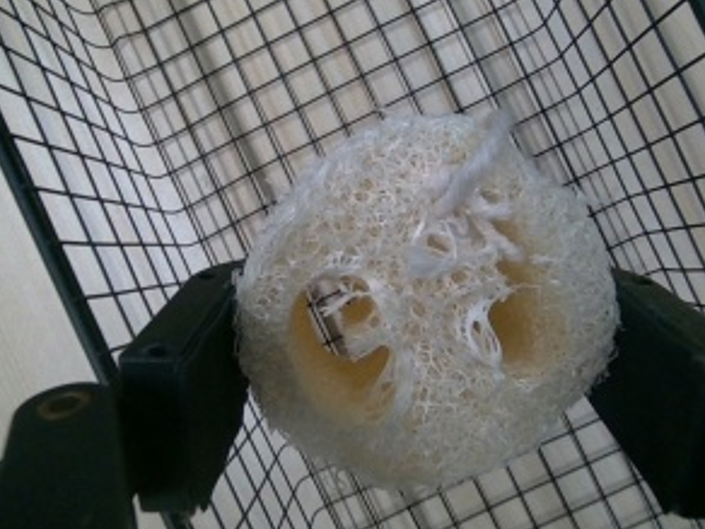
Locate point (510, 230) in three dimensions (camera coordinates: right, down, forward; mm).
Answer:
(21, -4, 68)

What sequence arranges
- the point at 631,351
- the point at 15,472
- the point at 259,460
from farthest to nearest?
the point at 259,460 → the point at 631,351 → the point at 15,472

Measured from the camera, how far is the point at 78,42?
193mm

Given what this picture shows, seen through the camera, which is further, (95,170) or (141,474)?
(95,170)

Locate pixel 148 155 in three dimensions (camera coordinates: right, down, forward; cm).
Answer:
(-7.4, -4.0, 19.2)

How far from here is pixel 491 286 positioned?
6.9cm

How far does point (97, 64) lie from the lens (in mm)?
193

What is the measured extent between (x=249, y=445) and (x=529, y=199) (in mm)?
159

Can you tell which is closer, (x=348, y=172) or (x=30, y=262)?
(x=348, y=172)

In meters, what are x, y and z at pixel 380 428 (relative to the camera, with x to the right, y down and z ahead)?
(0.004, 0.023, 0.073)

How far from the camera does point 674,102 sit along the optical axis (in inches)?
7.00

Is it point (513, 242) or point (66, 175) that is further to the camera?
point (66, 175)

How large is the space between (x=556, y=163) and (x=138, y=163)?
150mm

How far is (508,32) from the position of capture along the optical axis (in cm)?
18.1

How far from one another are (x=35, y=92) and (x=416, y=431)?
0.196 m

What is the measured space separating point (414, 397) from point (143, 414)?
3.5 cm

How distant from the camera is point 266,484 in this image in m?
0.193

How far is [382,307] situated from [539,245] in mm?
22

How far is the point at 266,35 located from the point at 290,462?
15.5 centimetres

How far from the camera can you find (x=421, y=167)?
6.6 cm

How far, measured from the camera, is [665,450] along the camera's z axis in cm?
7.0

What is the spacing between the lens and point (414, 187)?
0.216 feet

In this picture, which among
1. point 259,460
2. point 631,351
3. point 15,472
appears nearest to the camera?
point 15,472
